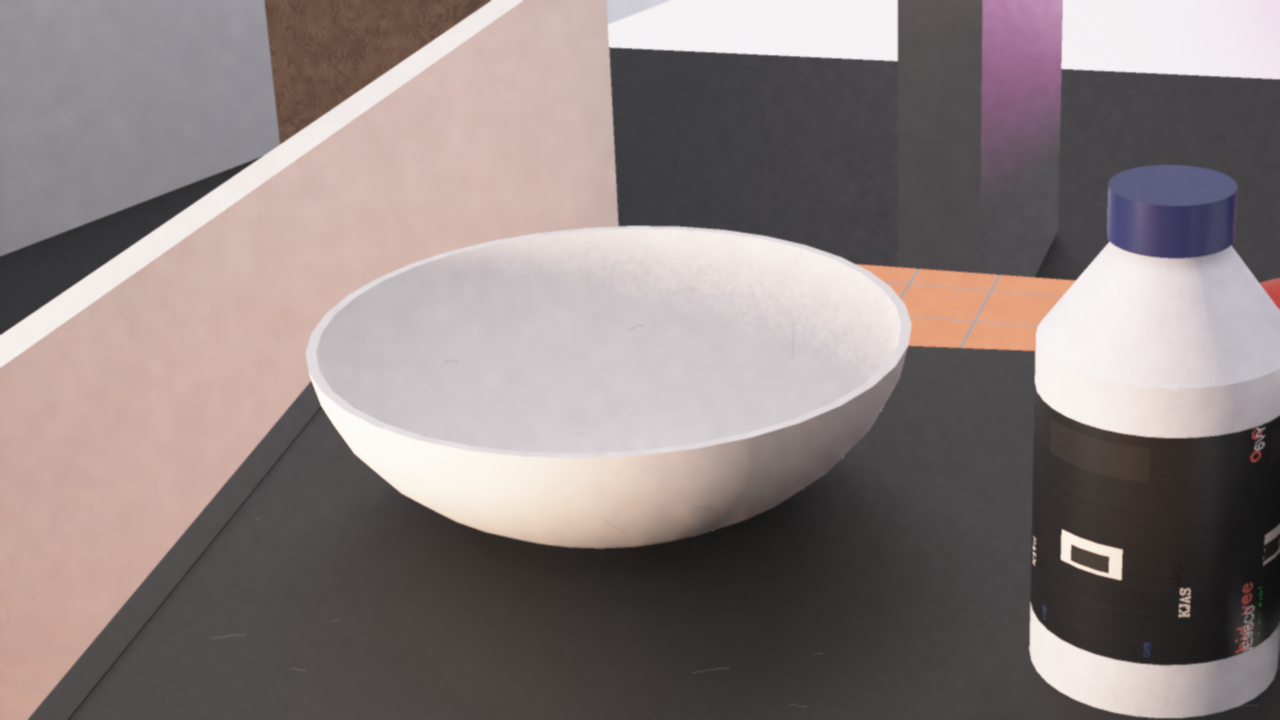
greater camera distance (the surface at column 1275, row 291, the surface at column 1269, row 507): The surface at column 1275, row 291.
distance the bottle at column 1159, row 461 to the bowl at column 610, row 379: 248 millimetres.
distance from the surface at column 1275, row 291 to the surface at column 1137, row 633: 153 millimetres.
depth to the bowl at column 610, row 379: 777 millimetres.
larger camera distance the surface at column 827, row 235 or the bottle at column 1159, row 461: The surface at column 827, row 235.
